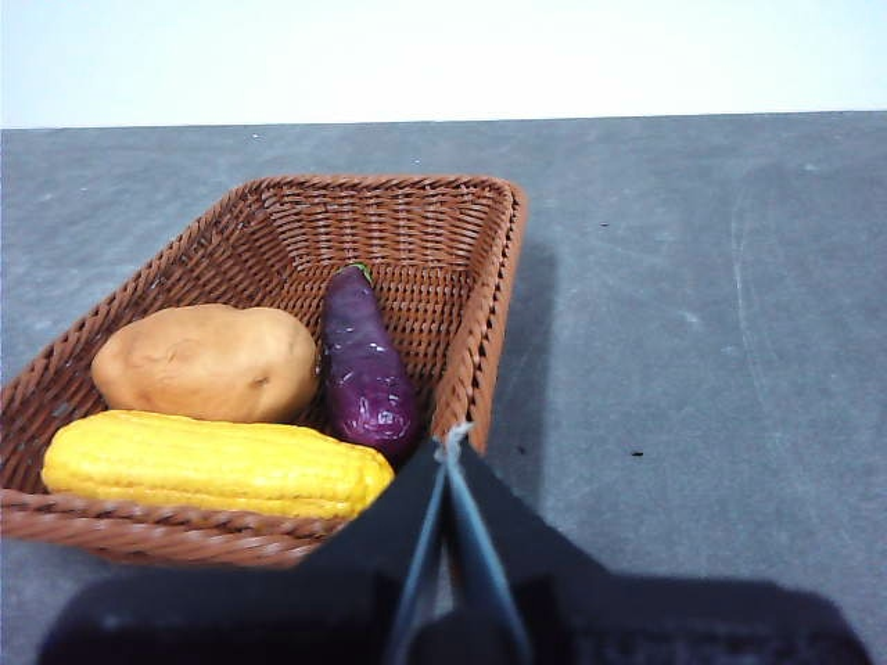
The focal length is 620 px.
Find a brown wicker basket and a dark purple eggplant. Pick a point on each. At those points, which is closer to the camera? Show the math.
Brown wicker basket: pixel (417, 236), depth ≈ 41.1 cm
Dark purple eggplant: pixel (367, 376), depth ≈ 25.7 cm
Comparison: 25.7 < 41.1
Answer: dark purple eggplant
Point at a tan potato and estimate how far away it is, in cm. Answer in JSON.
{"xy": [204, 360], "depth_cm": 24.9}
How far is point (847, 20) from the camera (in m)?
0.62
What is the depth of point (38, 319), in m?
0.40
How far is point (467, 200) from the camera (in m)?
0.40
